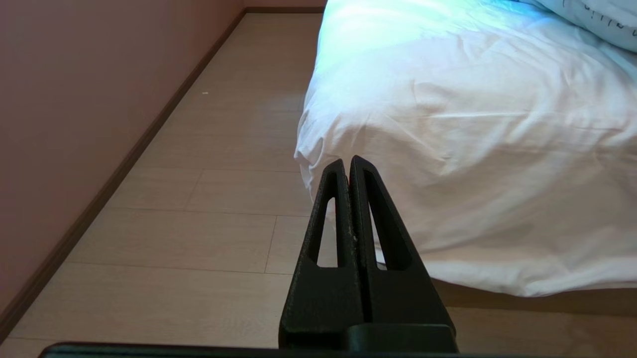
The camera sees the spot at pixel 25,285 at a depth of 0.791 m.
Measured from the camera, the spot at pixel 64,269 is 0.868 m away.
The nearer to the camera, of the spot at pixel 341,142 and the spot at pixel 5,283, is the spot at pixel 341,142.
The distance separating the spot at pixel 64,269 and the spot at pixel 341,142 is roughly 0.908 m.
